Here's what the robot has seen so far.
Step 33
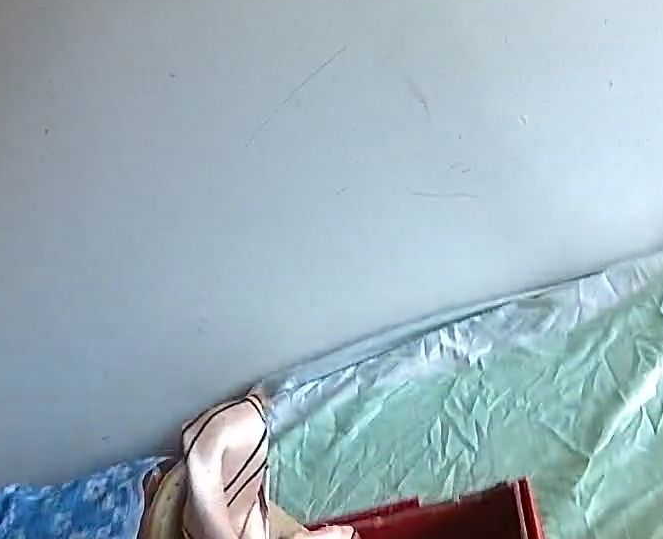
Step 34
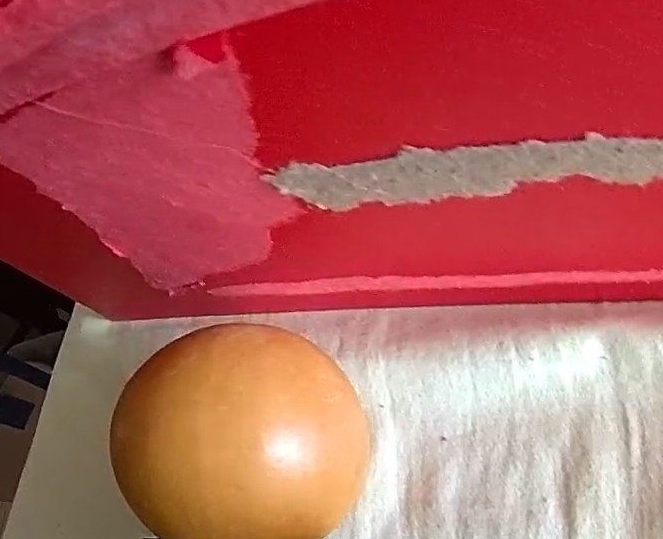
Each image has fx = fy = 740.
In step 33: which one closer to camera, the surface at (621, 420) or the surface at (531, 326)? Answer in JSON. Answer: {"answer": "surface at (621, 420)"}
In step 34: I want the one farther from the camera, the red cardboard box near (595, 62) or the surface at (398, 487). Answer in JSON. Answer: {"answer": "surface at (398, 487)"}
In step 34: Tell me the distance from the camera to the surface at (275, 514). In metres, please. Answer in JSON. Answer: {"answer_m": 0.121}
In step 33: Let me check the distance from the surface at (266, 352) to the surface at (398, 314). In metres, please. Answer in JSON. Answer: {"answer_m": 0.138}
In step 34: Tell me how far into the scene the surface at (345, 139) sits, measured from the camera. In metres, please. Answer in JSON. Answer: {"answer_m": 0.120}
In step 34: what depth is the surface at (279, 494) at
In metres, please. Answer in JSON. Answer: {"answer_m": 0.121}
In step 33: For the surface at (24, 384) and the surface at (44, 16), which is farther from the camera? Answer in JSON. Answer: {"answer": "surface at (24, 384)"}
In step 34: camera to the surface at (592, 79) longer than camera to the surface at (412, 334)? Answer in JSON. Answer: {"answer": false}
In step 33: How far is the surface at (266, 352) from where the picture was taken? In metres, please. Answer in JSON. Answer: {"answer_m": 0.736}
